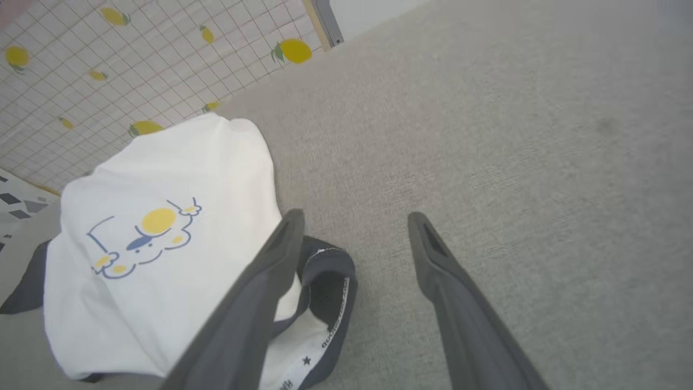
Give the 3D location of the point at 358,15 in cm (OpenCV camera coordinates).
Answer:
(3.8, -64.5, 96.2)

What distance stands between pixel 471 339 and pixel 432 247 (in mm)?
32

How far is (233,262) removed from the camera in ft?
0.622

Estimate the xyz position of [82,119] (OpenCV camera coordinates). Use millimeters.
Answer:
(-882, -242, 848)

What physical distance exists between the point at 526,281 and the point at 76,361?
1.029 feet

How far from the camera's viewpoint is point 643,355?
0.118 metres

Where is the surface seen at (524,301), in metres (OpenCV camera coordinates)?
(0.096, 0.059, 0.143)

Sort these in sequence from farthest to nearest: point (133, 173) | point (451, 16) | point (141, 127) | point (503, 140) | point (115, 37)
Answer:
point (141, 127), point (115, 37), point (451, 16), point (133, 173), point (503, 140)

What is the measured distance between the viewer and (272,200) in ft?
0.745

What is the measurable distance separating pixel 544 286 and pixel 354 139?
0.575 feet

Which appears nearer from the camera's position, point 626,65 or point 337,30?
point 626,65

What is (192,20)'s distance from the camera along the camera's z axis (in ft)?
2.371

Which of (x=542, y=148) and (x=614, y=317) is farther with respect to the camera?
(x=542, y=148)

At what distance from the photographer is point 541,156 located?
0.182 m

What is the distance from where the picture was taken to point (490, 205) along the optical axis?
0.571 feet

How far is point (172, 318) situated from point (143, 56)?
910 mm

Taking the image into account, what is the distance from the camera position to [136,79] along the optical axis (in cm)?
80.0

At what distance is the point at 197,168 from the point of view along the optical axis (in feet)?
0.820

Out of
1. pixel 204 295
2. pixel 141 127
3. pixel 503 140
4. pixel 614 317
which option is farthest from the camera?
pixel 141 127

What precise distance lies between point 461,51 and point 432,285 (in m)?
0.276

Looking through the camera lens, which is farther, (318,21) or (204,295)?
(318,21)

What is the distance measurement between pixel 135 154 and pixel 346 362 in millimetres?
271

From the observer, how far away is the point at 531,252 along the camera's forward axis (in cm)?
15.4
